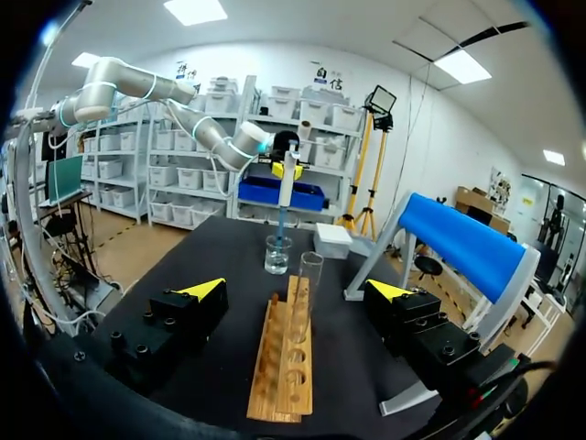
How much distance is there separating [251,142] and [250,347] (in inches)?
22.17

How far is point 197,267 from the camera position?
1.401ft

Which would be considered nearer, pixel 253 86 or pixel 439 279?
pixel 253 86

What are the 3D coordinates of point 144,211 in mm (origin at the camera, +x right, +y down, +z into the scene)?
(-2094, -48, 2041)

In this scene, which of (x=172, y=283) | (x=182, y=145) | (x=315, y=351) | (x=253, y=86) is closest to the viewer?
(x=315, y=351)

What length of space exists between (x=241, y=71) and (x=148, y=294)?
2.62 meters

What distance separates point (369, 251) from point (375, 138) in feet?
6.75

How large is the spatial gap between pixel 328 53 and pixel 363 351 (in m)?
2.84

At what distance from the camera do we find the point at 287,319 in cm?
23.2

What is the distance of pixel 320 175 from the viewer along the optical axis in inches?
93.11

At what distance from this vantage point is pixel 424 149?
2221 millimetres

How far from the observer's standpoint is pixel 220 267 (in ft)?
1.48

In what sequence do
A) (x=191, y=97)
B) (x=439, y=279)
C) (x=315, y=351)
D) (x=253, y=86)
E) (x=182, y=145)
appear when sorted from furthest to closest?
(x=439, y=279) > (x=182, y=145) > (x=253, y=86) > (x=191, y=97) > (x=315, y=351)

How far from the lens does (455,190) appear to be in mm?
2388

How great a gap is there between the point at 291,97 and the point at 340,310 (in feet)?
6.30

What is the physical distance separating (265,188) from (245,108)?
0.82 m

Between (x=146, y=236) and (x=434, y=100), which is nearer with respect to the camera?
(x=146, y=236)

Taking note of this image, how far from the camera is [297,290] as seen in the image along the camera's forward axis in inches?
7.22

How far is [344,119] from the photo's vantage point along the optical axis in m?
1.67

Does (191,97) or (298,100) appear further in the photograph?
(298,100)

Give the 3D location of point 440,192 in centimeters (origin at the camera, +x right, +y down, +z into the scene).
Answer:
(224.9, -35.5, 240.0)

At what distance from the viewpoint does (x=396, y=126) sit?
6.999 ft

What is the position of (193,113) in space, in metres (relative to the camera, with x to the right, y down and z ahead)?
(-0.395, -0.388, 0.588)
